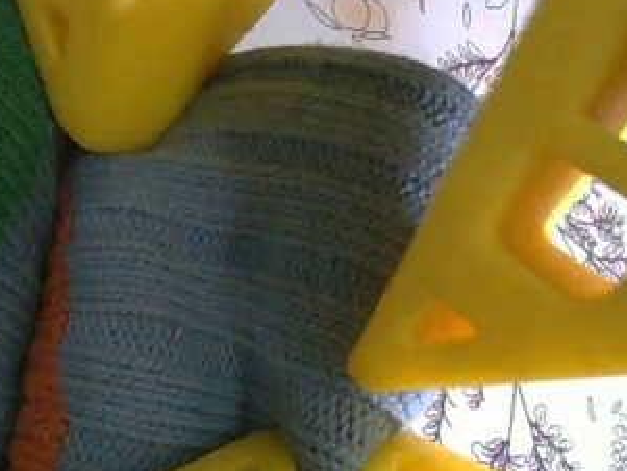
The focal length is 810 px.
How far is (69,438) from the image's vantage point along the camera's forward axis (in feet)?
0.286

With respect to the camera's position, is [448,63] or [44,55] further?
[448,63]

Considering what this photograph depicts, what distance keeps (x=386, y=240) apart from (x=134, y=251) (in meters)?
0.029

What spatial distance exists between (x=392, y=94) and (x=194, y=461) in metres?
0.046

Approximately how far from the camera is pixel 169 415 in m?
0.087

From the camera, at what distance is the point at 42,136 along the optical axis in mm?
97

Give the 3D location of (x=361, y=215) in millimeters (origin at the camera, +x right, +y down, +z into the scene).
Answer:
(5, -2, 88)

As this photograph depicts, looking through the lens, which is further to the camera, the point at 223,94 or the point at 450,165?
the point at 223,94

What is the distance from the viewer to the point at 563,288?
0.064 metres

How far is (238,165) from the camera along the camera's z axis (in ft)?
0.310

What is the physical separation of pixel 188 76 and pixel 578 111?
0.193ft

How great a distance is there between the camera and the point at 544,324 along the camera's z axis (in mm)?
64

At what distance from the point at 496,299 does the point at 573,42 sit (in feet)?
0.071

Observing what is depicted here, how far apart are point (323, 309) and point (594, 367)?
3.1 cm

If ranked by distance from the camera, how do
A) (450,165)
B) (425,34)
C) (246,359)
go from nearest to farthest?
(450,165) → (246,359) → (425,34)

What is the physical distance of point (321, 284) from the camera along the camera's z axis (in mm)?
87

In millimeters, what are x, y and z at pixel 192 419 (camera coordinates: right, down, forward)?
(-13, 19, 88)

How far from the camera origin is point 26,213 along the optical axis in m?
0.094

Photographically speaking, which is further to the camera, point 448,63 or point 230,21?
point 448,63

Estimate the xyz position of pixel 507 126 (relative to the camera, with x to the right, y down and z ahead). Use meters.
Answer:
(0.015, -0.008, 0.061)

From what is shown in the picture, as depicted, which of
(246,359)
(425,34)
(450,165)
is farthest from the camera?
(425,34)

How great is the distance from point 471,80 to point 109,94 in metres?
0.096

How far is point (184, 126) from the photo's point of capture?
102 mm
